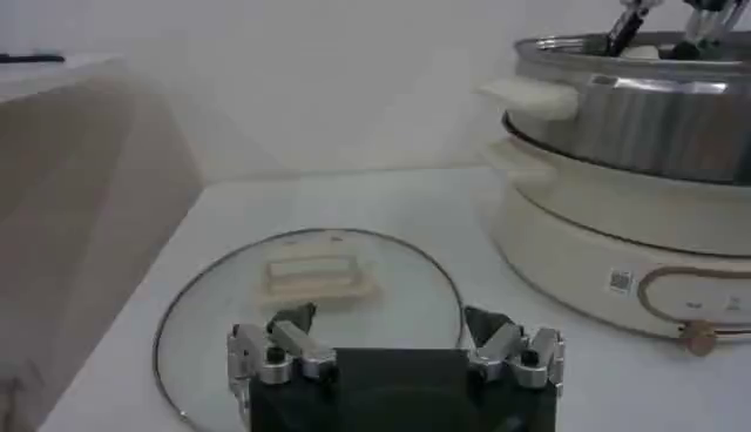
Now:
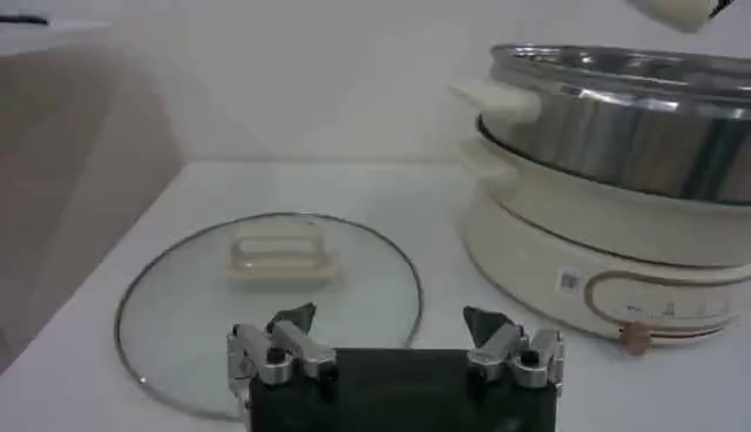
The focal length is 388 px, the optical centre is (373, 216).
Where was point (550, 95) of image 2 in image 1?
[584, 88]
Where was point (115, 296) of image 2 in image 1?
[150, 328]
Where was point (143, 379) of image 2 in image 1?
[183, 413]
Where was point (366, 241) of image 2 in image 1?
[396, 252]
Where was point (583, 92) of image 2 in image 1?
[619, 81]
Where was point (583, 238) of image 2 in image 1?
[631, 234]
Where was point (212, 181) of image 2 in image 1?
[234, 203]
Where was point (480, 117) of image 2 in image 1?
[507, 116]
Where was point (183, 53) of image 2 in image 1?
[197, 79]
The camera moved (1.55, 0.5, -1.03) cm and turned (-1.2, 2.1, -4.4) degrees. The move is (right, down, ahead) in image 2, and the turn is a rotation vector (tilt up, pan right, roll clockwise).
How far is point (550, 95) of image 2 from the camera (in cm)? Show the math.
Match in image 1: (584, 88)
Lens distortion: small
With the camera's turn undone = (584, 88) rotated by (1.2, -2.1, 4.4) degrees = (577, 97)
Shift in x = 577 − 550 = 27 px
Pixels from centre = 577 − 373 = 204 px
Depth = (focal length × move right − pixels from centre × move ahead) ÷ shift = (388 × 1.55 − 204 × (-1.03)) ÷ 27 = (601.4 − (-210.12)) ÷ 27 = 811.52 ÷ 27 = 30.1 cm
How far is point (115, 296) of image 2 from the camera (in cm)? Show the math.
Match in image 1: (150, 328)
Lens distortion: small
With the camera's turn undone = (150, 328) rotated by (1.2, -2.1, 4.4) degrees = (124, 303)
Shift in x = 124 − 115 = 9 px, too small to triangulate
Estimated depth ≈ 37.3 cm
